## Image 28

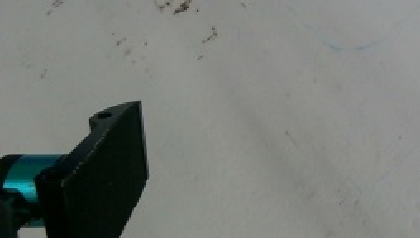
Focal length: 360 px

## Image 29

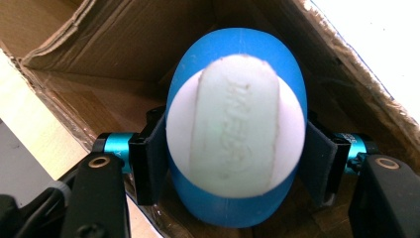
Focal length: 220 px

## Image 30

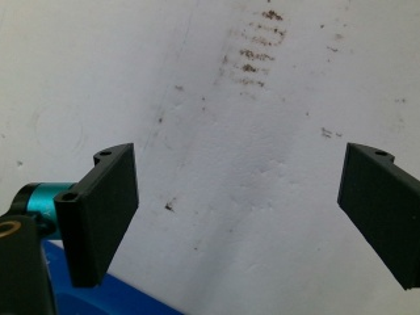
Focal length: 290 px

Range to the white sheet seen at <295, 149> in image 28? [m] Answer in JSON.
{"result_m": 0.247}
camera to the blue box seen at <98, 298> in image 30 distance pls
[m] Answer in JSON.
{"result_m": 0.238}
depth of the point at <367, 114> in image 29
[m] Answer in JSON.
{"result_m": 0.087}
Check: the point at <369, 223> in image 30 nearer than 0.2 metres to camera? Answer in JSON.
{"result": true}
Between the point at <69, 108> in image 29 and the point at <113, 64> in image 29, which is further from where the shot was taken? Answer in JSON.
{"result": "point at <113, 64> in image 29"}
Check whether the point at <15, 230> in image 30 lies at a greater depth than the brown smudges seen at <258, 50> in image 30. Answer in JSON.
{"result": false}
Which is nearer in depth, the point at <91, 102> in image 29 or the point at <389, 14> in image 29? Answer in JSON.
{"result": "point at <91, 102> in image 29"}
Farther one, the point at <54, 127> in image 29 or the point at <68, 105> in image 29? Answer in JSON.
{"result": "point at <54, 127> in image 29"}
